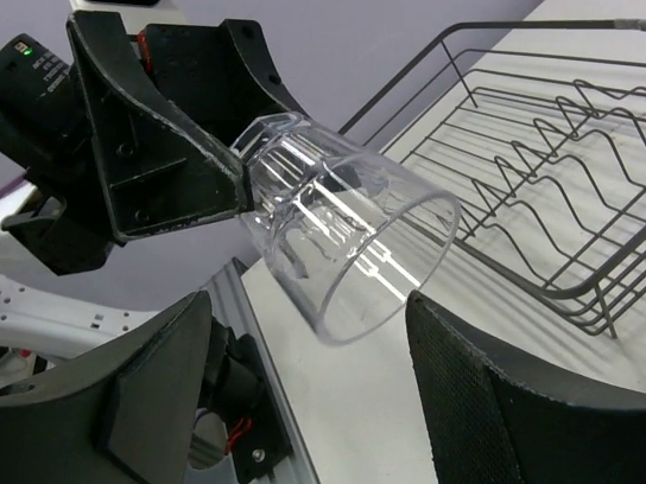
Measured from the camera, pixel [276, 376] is 565 mm away.
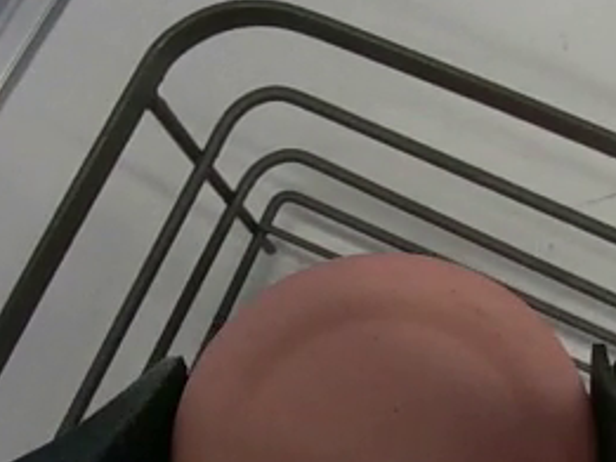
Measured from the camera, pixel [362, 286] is 131 mm away.
